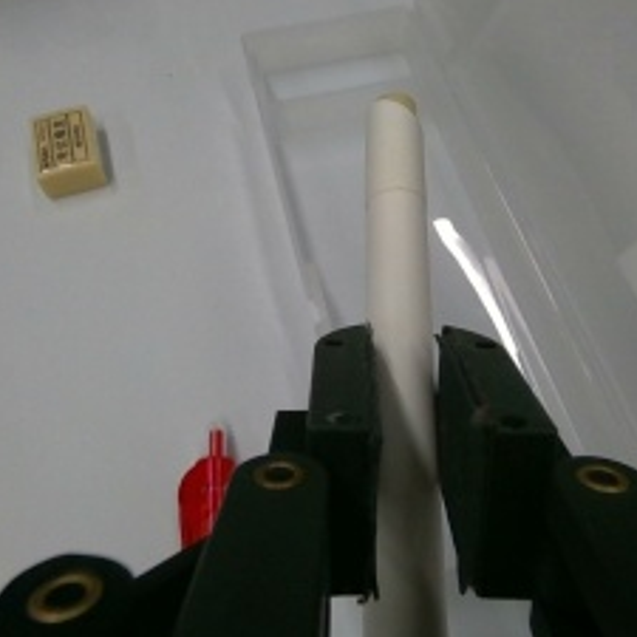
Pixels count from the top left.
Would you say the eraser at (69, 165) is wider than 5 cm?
nope

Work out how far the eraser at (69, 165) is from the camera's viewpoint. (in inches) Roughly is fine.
about 9 in

